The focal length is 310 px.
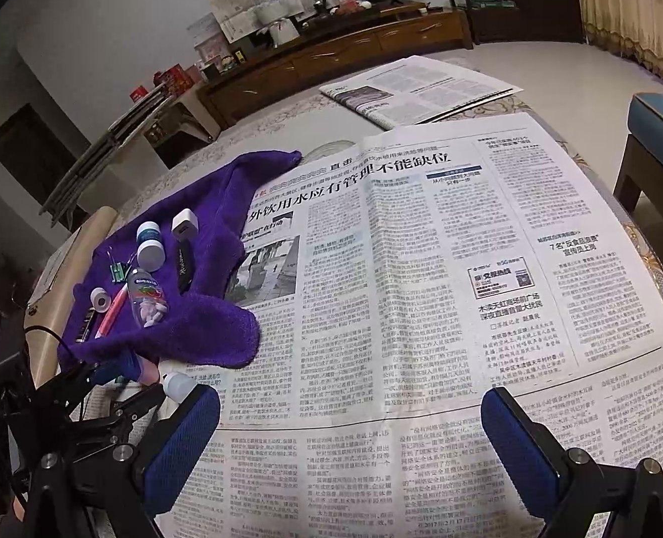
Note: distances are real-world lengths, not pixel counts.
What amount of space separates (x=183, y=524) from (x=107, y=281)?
39.1cm

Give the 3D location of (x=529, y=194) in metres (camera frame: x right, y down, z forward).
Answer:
(0.149, -0.061, 0.195)

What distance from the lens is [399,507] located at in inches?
4.58

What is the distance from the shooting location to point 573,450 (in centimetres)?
5.3

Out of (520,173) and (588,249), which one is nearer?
(588,249)

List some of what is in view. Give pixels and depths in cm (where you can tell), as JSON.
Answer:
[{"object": "cardboard roll", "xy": [70, 280]}, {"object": "towel", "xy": [205, 320], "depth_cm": 20.8}]

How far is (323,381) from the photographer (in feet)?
0.579

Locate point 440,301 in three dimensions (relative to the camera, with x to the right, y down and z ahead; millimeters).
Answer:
(66, 19, 177)

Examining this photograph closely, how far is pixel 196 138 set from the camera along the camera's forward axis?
193.1 cm

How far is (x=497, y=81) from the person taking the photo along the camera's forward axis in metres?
0.312

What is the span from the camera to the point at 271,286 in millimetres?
239

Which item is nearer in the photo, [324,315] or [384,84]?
[324,315]

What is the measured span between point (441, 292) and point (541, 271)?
6.8 centimetres

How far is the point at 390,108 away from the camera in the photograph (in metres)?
0.336

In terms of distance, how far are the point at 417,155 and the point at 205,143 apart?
6.973 ft

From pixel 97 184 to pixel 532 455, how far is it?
72.67 inches

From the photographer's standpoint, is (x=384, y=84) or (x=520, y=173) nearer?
(x=520, y=173)

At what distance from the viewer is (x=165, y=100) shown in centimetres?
144.1
